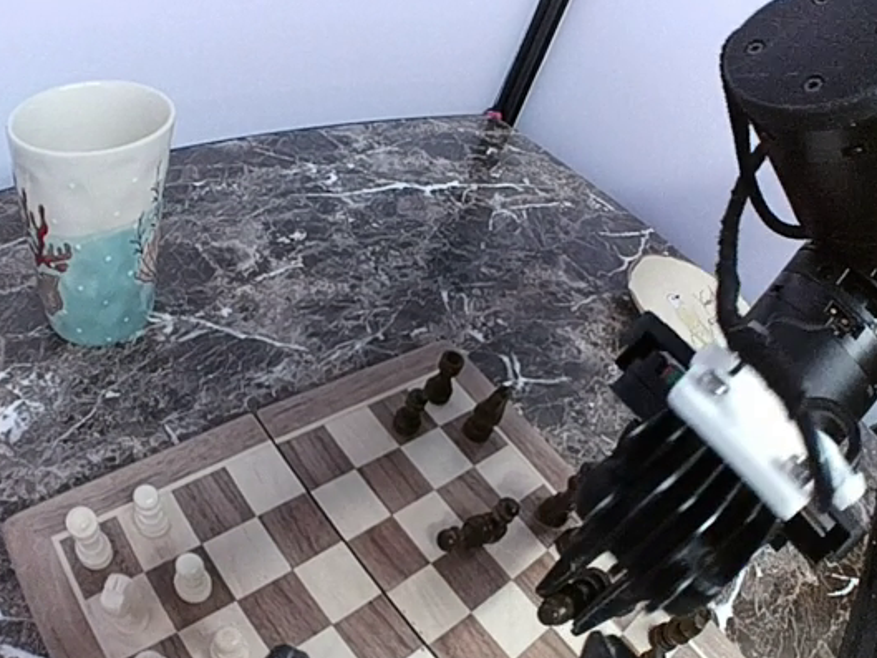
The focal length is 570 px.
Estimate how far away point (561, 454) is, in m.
0.370
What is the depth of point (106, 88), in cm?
26.1
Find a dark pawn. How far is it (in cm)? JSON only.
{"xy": [451, 363], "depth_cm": 31.9}
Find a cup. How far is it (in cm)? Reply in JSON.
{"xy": [96, 166], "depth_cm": 21.9}
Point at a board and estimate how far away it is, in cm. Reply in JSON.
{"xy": [310, 509], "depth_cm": 26.1}
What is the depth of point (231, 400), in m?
0.318
